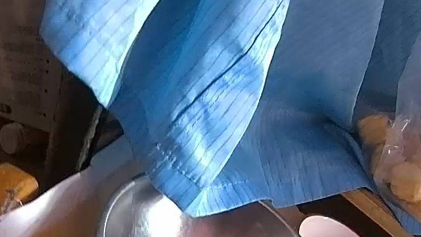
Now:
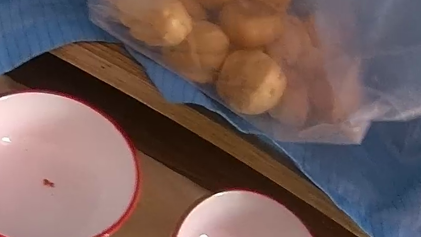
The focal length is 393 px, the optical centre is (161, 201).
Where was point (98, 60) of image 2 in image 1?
[371, 203]
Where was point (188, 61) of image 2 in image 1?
[418, 210]
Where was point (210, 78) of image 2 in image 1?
out of view
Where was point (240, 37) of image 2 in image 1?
out of view
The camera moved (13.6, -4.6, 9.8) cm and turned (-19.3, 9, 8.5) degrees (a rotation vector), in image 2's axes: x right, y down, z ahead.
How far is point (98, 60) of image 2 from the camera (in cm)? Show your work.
Match in image 1: (371, 203)
Lens distortion: too large to triangulate
Estimated depth: about 16.9 cm
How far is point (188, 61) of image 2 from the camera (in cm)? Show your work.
Match in image 1: (418, 210)
Lens distortion: too large to triangulate
Estimated depth: about 16.1 cm
